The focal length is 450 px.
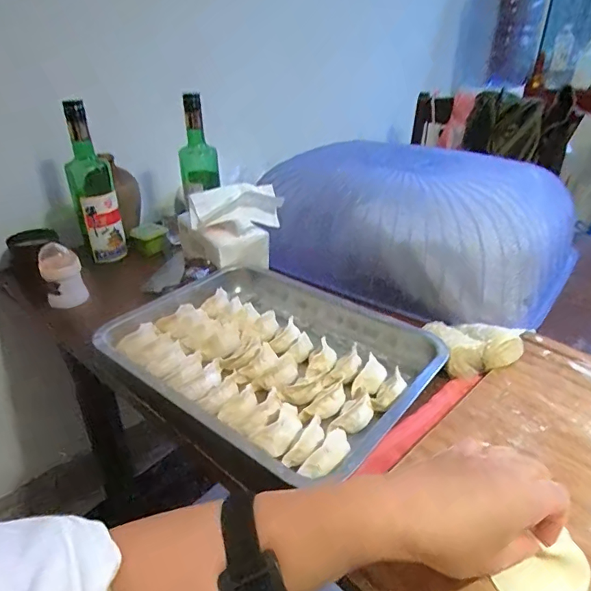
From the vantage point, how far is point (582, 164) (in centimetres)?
167.5

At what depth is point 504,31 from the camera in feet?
5.309

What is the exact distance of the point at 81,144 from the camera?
72.7 cm

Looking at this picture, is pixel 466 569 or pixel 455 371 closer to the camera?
pixel 466 569

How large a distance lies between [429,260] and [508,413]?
0.227 m

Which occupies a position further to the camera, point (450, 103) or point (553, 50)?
point (553, 50)

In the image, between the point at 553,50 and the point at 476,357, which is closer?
the point at 476,357

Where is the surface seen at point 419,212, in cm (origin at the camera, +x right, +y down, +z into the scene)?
(16.9, -11.3, 61.8)

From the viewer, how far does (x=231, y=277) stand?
2.300 ft

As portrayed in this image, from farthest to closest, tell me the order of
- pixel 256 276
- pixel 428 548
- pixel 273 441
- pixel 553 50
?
pixel 553 50 → pixel 256 276 → pixel 273 441 → pixel 428 548

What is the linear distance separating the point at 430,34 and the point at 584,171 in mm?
754

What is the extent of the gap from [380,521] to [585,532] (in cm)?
18.7

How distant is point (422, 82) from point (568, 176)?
66.8cm

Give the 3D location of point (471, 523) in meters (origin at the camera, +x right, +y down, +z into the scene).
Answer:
(0.108, 0.140, 0.278)

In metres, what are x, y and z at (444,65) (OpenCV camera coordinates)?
(0.590, -0.908, 1.798)

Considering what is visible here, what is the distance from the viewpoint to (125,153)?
2.787ft

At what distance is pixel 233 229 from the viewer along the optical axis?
0.712 metres

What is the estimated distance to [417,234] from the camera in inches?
23.52

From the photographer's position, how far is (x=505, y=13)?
1.586 m

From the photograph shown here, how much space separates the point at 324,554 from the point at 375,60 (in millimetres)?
1657

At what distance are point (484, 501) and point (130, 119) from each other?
29.36 inches

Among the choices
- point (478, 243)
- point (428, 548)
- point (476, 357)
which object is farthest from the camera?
point (478, 243)

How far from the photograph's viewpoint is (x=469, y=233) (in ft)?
1.926
